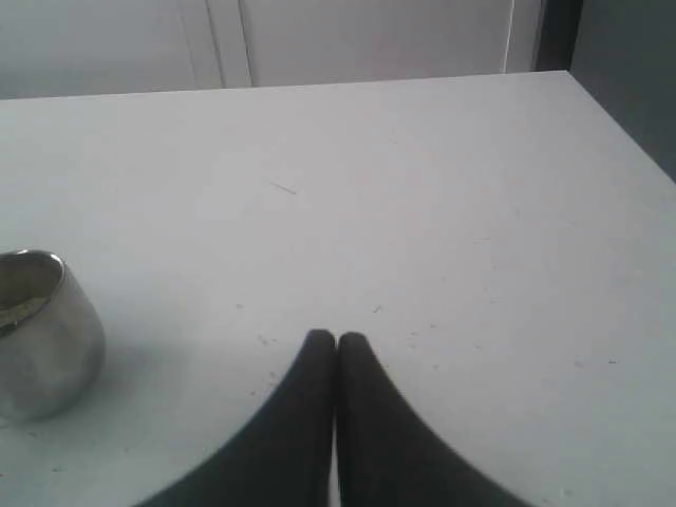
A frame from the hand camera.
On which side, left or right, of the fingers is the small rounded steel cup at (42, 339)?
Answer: left
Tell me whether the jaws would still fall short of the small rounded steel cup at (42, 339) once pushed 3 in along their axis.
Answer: yes
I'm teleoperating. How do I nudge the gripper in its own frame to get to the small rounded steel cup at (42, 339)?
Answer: 6.2 in to the left, 3.3 in down, 5.8 in forward
